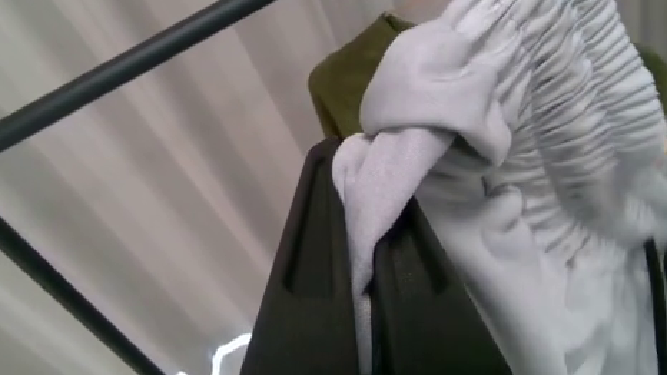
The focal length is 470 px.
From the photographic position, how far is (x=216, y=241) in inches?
53.38

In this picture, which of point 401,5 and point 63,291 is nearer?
point 63,291

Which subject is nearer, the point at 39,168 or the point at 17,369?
the point at 39,168

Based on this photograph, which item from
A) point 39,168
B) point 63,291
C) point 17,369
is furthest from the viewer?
point 17,369

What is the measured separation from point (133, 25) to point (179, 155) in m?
0.342

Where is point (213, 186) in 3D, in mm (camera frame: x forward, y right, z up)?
(1265, -330, 2)

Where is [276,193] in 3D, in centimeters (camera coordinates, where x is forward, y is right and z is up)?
(135.8, -16.6, -1.8)

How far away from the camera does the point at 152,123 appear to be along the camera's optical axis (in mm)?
1119

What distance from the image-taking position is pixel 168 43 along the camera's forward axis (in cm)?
40.5

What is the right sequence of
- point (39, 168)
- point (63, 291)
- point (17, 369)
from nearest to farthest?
point (63, 291), point (39, 168), point (17, 369)

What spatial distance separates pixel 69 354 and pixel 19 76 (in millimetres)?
826

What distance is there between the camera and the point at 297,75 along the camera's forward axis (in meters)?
1.214

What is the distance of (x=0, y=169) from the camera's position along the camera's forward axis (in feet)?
3.320

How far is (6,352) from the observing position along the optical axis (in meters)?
1.231

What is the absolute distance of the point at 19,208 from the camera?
1067 millimetres

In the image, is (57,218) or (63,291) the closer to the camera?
(63,291)

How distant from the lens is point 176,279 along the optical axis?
4.486 feet

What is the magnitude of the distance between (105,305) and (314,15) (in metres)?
0.973

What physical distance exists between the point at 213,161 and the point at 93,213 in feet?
1.111

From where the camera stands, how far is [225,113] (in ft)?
3.878

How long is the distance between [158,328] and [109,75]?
1174 millimetres

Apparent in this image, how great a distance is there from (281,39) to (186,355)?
102.9cm

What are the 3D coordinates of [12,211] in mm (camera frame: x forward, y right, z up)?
(1051, -761, -57)
